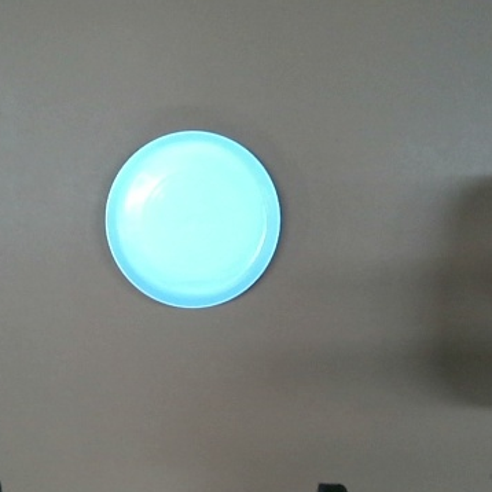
Q1. How wide should I open the fingers to get around the light blue plate at pixel x=193, y=209? I need it in mm. No need to be exact.
A1. 184 mm.

